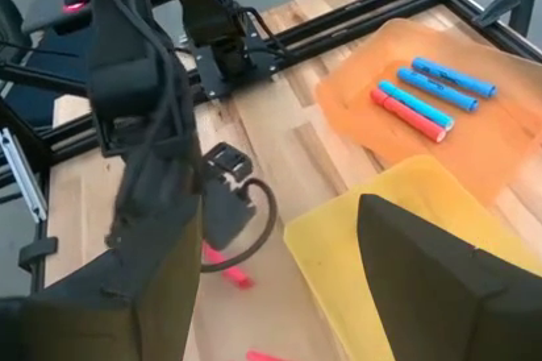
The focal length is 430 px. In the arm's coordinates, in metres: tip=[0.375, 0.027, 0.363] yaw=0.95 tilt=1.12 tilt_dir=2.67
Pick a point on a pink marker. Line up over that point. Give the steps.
Pink marker: pixel (234, 273)
Going straight down, the gripper lands: below the image
Error right in the image ≈ -0.134 m
Error up in the image ≈ 0.166 m
Image right, in the arm's axes = (cos(yaw), sin(yaw)) = (cos(0.95), sin(0.95)) = (0.582, 0.813)
Image up, in the arm's axes = (-sin(yaw), cos(yaw)) = (-0.813, 0.582)
Move = error right × image right + error up × image up = -0.134 × (0.582, 0.813) + 0.166 × (-0.813, 0.582) = (-0.213, -0.012) m
New position = tip + move = (0.375, 0.027) + (-0.213, -0.012) = (0.162, 0.015) m
Distance to move = √((-0.213)² + (-0.012)²) = 0.213 m
Lined up before the move (within 0.02 m)? 0.213 ≥ 0.02, so no
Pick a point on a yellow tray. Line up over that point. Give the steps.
Yellow tray: pixel (418, 185)
Going straight down, the gripper lands: below the image
Error right in the image ≈ 0.096 m
Error up in the image ≈ 0.233 m
Image right, in the arm's axes = (cos(yaw), sin(yaw)) = (cos(0.95), sin(0.95)) = (0.582, 0.813)
Image up, in the arm's axes = (-sin(yaw), cos(yaw)) = (-0.813, 0.582)
Move = error right × image right + error up × image up = 0.096 × (0.582, 0.813) + 0.233 × (-0.813, 0.582) = (-0.134, 0.214) m
New position = tip + move = (0.375, 0.027) + (-0.134, 0.214) = (0.241, 0.241) m
Distance to move = √((-0.134)² + 0.214²) = 0.252 m
Lined up before the move (within 0.02 m)? 0.252 ≥ 0.02, so no
